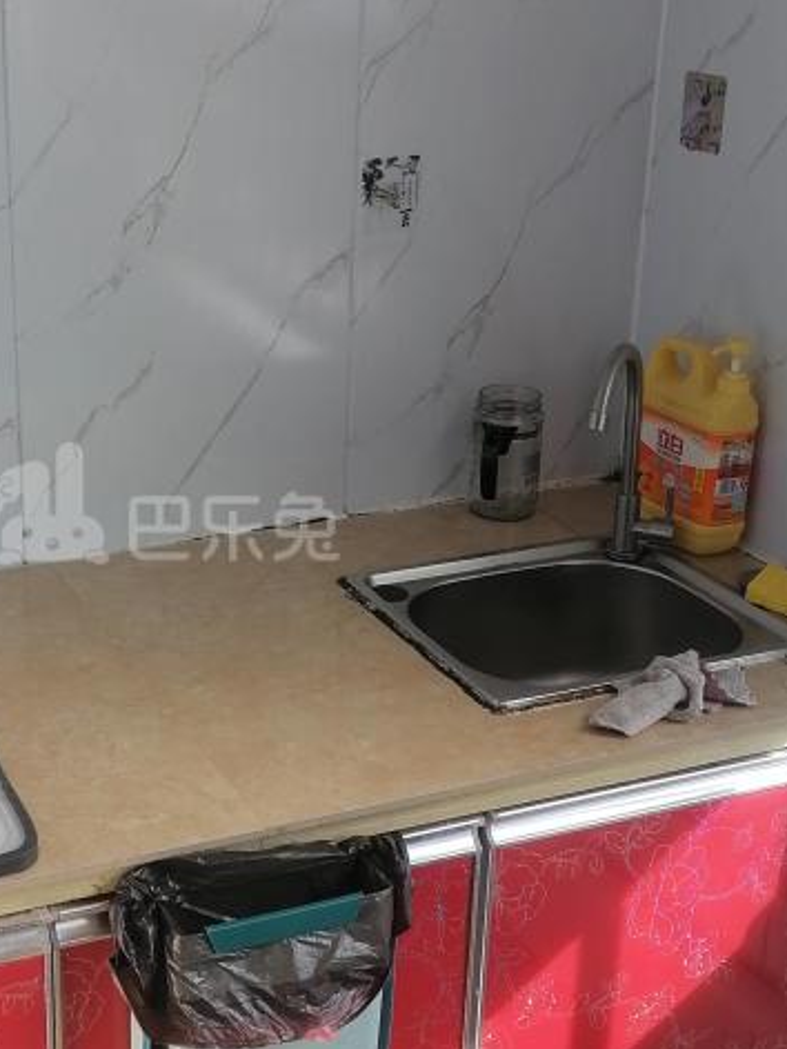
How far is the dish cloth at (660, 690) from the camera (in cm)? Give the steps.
Edges: (588, 713), (744, 672)
Actual size ≈ 15.1 cm
Size in pixels = √((744 − 588)² + (713 − 672)²) = 161 px
Focal length ≈ 1850 px
Depth = focal length × actual size ÷ size in pixels = 1850 × 15.1 ÷ 161 = 173.5 cm
